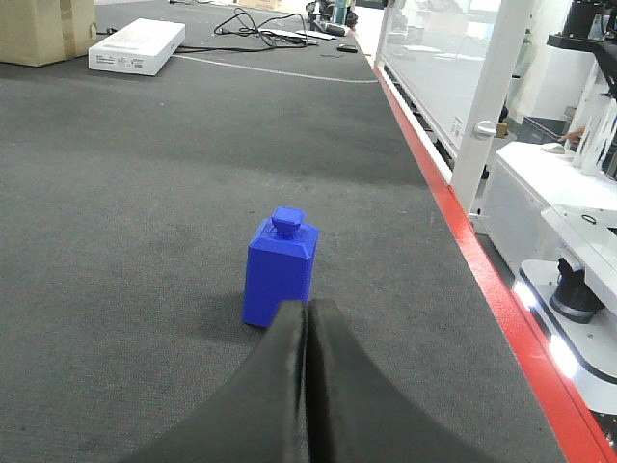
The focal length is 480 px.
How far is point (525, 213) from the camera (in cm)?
171.3
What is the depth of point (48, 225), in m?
0.453
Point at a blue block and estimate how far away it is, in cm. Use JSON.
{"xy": [281, 275], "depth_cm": 33.5}
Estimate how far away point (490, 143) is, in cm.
64.6
